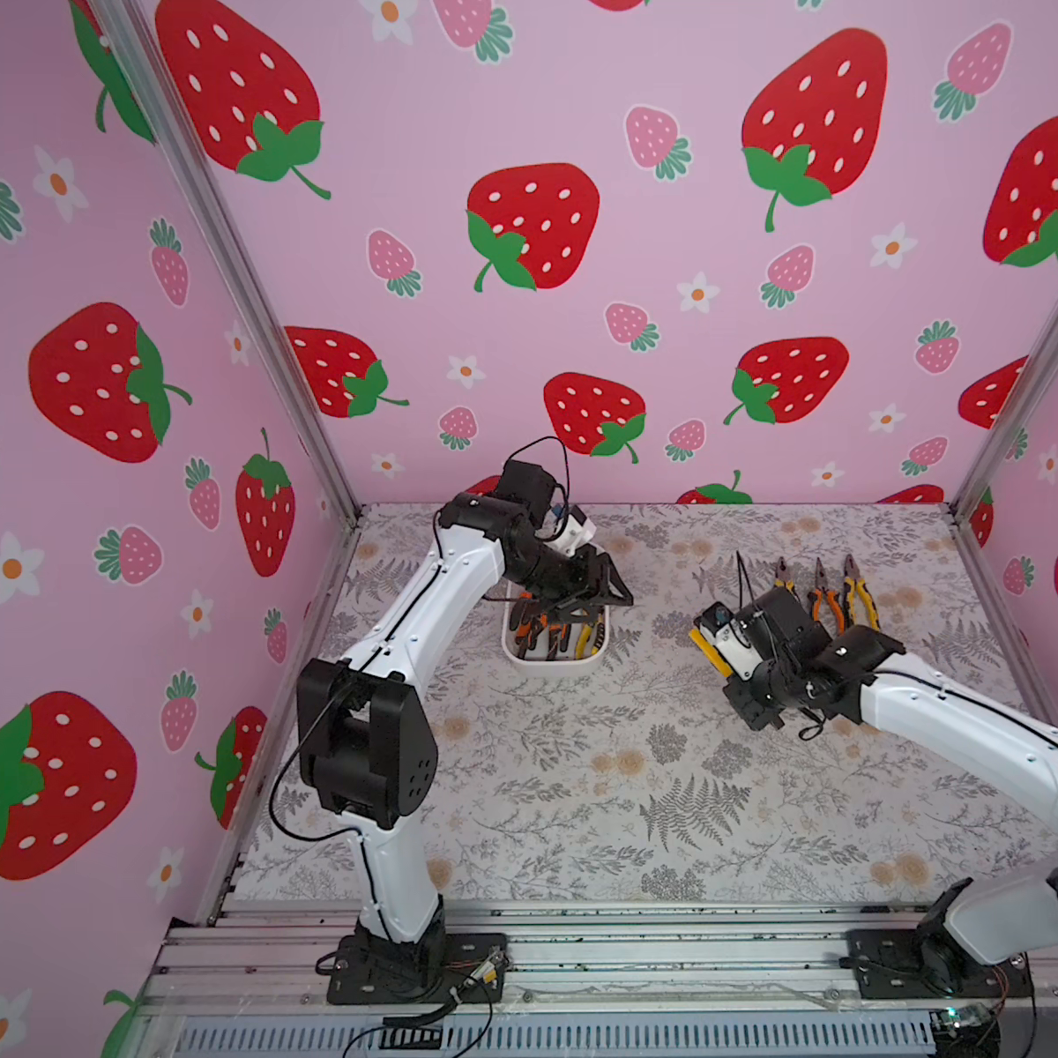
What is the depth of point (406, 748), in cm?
49.5
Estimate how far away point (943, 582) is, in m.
1.128
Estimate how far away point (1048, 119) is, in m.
0.782
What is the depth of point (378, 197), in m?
0.853
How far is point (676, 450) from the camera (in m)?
1.179
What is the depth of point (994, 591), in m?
1.169
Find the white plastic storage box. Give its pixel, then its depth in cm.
(525, 666), 97.2 cm
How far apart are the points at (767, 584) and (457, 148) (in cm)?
78.9
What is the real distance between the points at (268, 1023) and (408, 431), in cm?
84.7
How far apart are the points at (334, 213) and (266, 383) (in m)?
0.294
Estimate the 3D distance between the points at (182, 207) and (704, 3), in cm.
67.7
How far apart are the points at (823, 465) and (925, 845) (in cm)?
66.4
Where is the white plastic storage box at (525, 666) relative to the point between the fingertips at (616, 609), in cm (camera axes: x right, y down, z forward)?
-14.0, 9.5, 13.0
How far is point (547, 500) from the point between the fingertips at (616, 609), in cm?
18.2
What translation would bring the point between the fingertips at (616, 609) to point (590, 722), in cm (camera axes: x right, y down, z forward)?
-4.0, 17.5, 11.5
